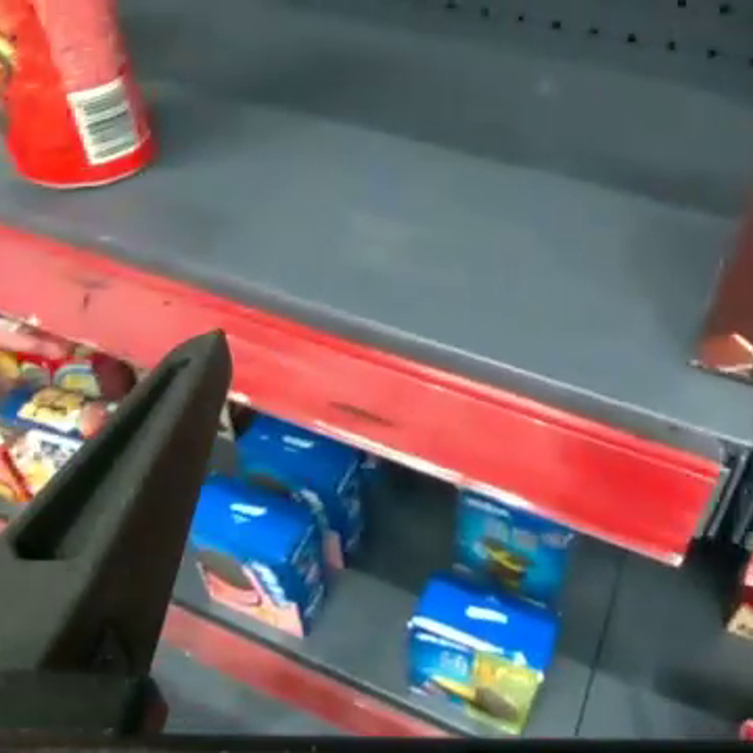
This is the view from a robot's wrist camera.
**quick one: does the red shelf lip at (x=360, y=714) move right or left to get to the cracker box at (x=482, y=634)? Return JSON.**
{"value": "right"}

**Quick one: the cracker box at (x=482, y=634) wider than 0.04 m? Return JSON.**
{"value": true}

